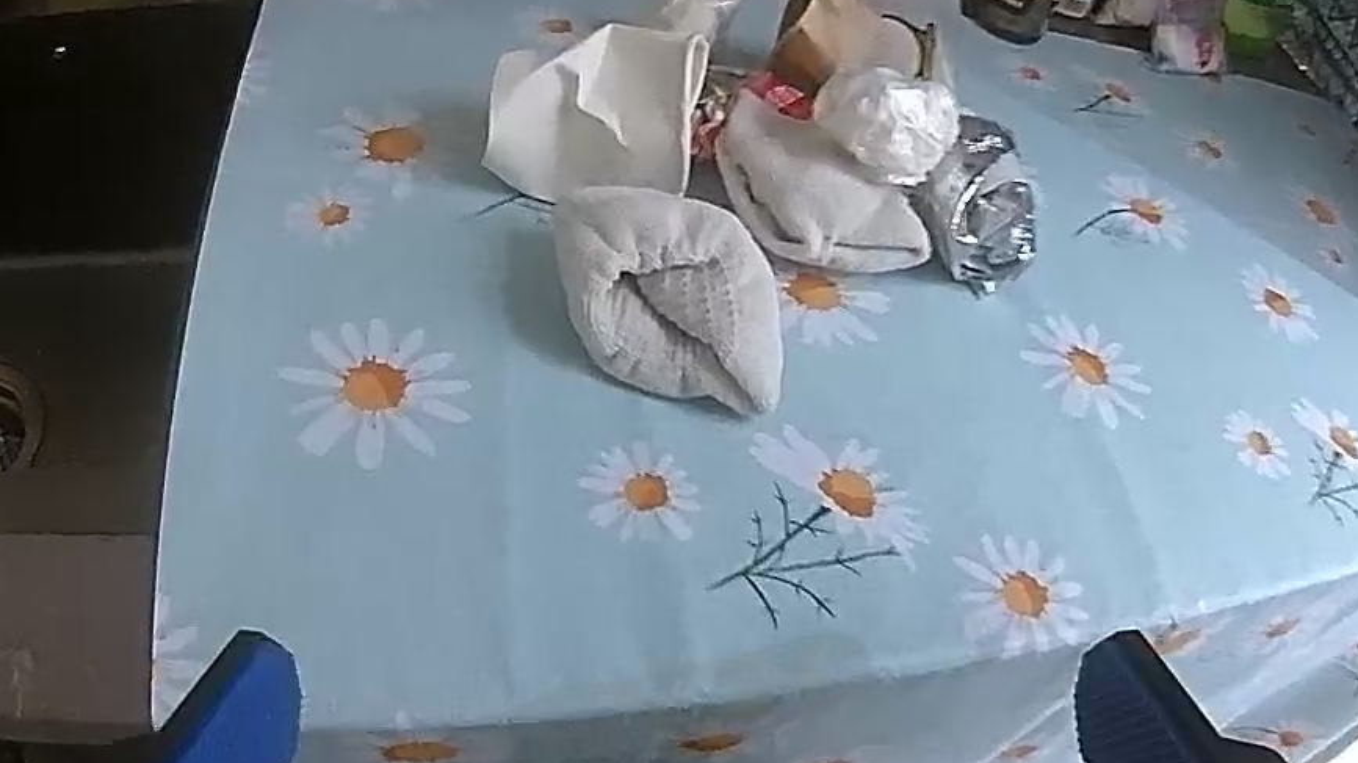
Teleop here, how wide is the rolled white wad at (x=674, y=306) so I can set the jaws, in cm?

about 8 centimetres

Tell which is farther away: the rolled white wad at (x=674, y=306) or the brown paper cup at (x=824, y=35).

the brown paper cup

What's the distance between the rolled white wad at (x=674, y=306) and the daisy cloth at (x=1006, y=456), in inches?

about 6 inches

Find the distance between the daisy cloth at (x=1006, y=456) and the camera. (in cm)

about 37 centimetres

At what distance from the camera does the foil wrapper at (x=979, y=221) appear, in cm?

about 40 centimetres

